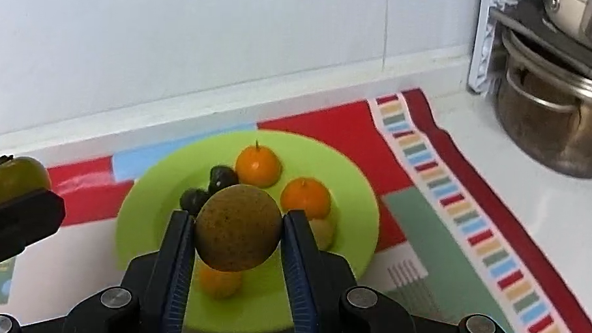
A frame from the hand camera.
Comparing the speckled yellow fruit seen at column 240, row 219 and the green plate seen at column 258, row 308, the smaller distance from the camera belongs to the speckled yellow fruit.
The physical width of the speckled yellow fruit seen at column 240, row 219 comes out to 1.0 inches.
